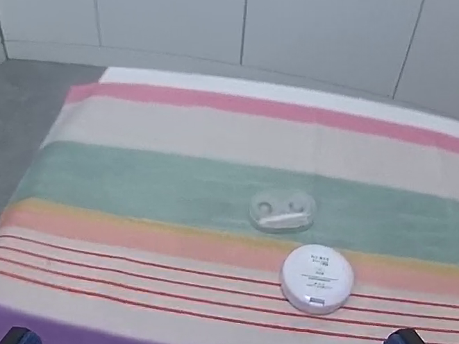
<question>If this photo were flipped horizontally, which side would the white round puck be on, right or left?</question>
<answer>left</answer>
<question>Pulling the white round puck toward the side edge of the photo it's farthest from: right or left?</question>
<answer>left</answer>
